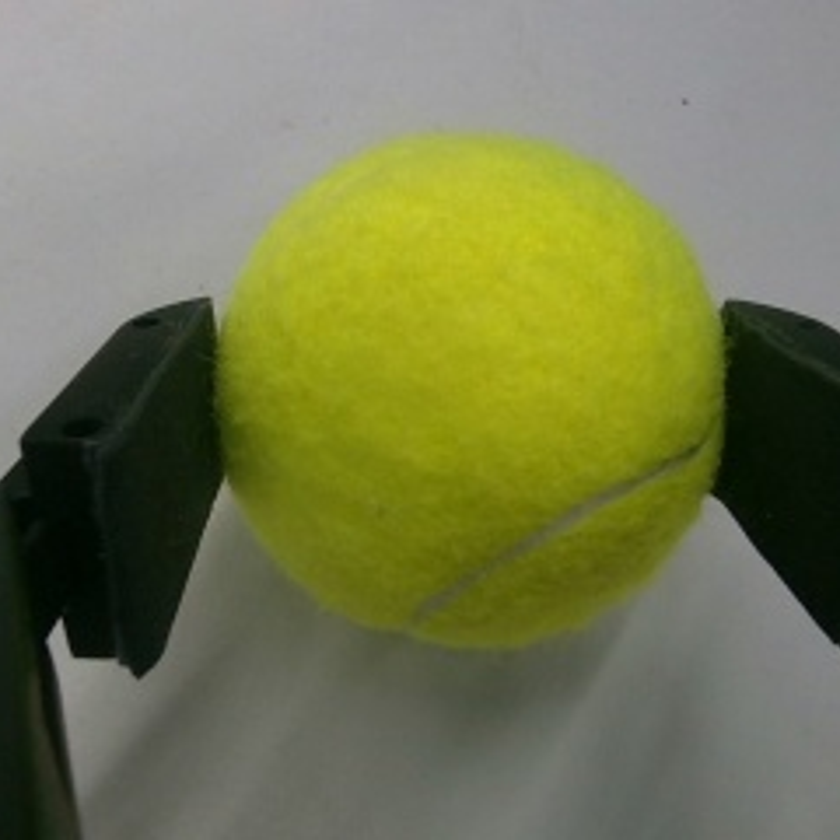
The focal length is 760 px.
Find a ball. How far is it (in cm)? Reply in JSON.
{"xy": [470, 376], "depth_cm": 8.0}
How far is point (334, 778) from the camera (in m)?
0.110
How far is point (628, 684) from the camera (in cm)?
12.5
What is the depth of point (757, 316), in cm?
10.3
